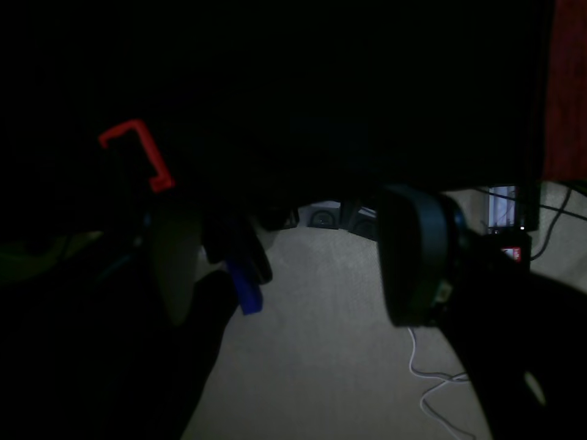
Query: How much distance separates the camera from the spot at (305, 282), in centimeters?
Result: 115.3 cm
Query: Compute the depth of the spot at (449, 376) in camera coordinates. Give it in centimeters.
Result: 117.4 cm
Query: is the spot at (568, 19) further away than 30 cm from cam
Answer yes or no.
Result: no
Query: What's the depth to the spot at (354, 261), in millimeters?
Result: 1083 mm
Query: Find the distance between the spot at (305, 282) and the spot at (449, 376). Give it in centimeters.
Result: 62.0 cm
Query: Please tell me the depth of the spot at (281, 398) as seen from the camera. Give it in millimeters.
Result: 1378 mm
